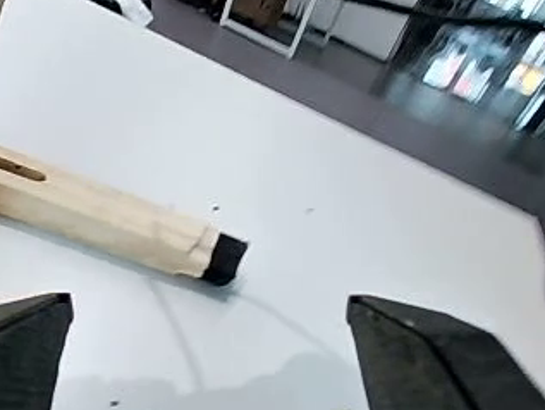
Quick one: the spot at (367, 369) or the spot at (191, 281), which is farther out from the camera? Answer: the spot at (191, 281)
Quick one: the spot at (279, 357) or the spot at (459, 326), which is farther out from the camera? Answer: the spot at (279, 357)
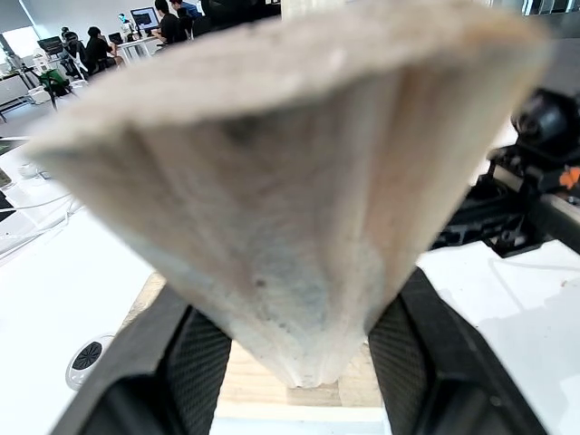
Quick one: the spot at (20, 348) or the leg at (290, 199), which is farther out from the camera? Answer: the spot at (20, 348)
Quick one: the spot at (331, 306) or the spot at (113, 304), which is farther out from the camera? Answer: the spot at (113, 304)
